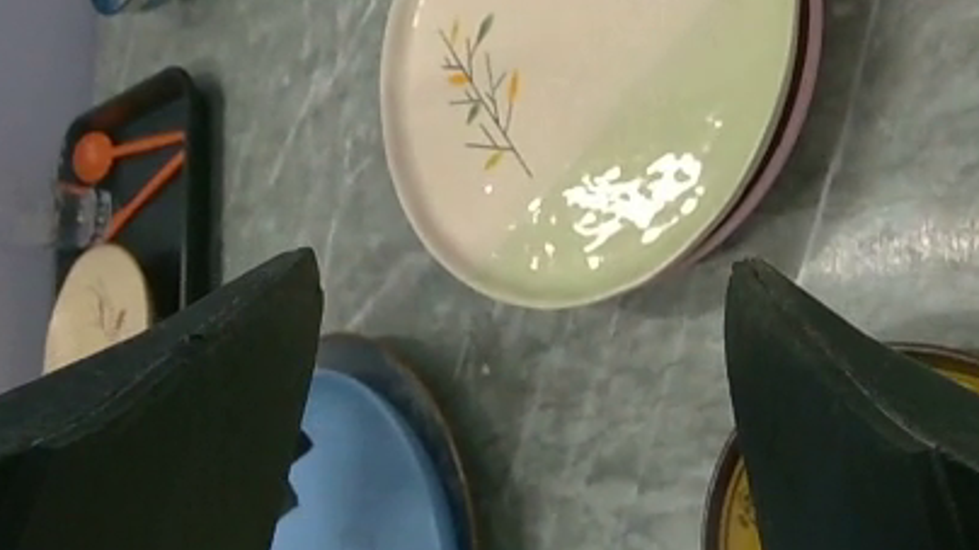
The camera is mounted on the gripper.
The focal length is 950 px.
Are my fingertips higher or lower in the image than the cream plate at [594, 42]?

The fingertips are lower in the image.

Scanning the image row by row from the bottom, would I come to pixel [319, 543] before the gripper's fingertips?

Yes.

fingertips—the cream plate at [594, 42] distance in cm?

Distance is 23.3 cm.

